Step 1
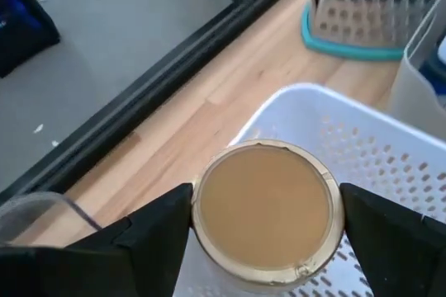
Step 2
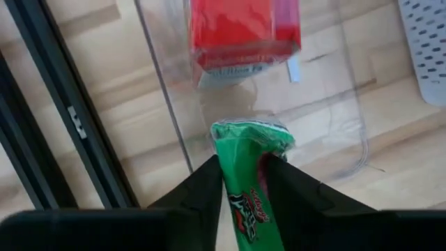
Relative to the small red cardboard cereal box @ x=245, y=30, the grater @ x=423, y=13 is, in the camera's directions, 6.1 inches right, 2.4 inches up and 4.2 inches forward.
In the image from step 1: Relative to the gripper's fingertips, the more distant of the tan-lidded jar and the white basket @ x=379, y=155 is the white basket.
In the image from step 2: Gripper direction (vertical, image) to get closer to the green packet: up.
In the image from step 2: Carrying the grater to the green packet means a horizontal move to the left in the frame.
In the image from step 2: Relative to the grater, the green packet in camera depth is closer.
